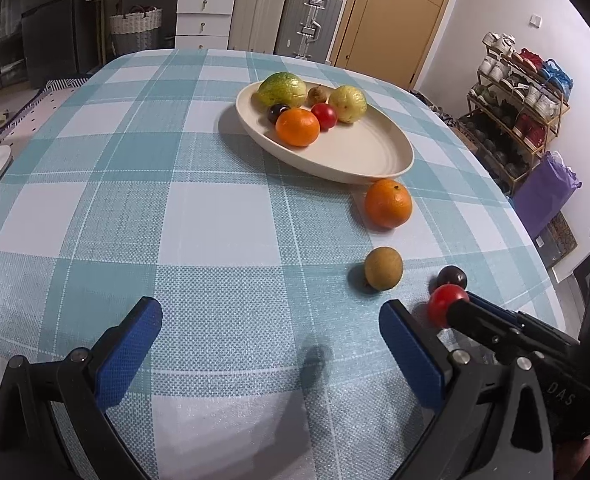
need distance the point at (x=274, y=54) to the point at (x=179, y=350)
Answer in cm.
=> The distance is about 177.2 centimetres.
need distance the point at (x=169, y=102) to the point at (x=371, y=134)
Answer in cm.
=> The distance is about 25.0 centimetres.
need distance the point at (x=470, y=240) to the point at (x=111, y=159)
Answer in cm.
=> The distance is about 36.2 centimetres.
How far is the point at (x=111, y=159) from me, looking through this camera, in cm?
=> Somewhere near 17.8 centimetres.
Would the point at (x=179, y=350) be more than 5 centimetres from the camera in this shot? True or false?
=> True
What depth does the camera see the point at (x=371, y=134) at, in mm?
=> Close to 300 millimetres.
